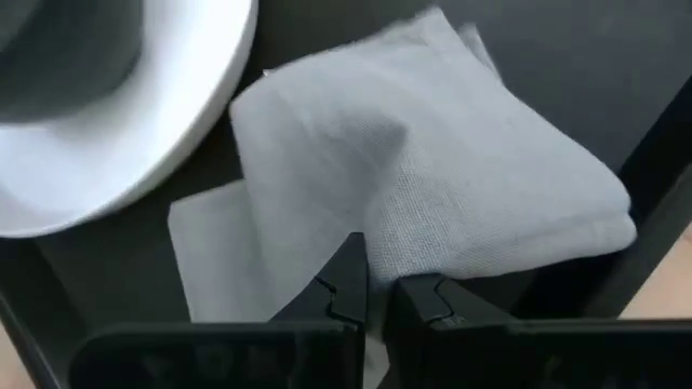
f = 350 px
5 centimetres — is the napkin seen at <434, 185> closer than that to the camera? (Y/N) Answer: N
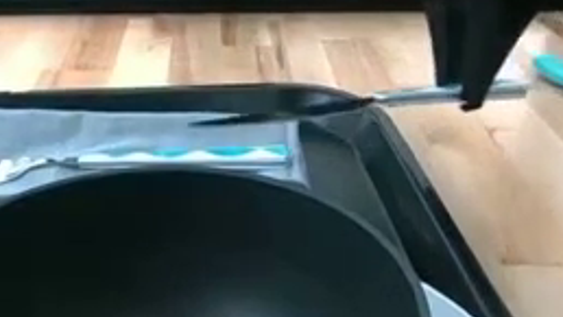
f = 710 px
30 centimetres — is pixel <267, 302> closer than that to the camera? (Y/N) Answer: Y
